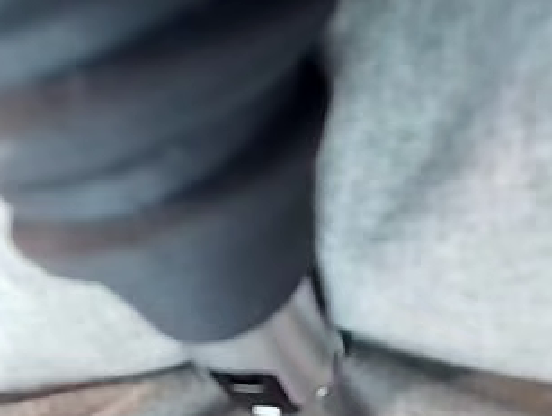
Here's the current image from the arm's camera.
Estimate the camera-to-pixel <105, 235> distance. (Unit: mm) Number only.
62
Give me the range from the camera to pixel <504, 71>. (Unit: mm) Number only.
66
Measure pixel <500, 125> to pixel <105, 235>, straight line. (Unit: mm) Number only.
48
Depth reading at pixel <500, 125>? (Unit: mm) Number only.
66
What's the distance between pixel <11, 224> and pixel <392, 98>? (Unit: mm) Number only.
49
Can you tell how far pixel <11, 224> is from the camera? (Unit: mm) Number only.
67
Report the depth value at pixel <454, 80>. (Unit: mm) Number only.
67
